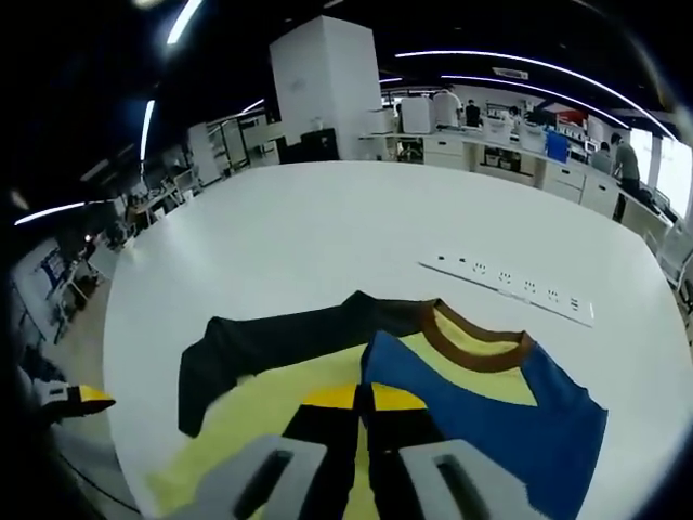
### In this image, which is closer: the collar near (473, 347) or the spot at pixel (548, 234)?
the collar near (473, 347)

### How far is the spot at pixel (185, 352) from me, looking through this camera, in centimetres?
24.1 cm

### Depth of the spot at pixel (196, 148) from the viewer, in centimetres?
406.9 cm

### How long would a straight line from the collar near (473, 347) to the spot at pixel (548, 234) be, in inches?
14.6 in

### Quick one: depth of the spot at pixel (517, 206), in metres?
0.474 m

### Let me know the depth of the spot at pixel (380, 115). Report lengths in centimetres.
188.5 cm

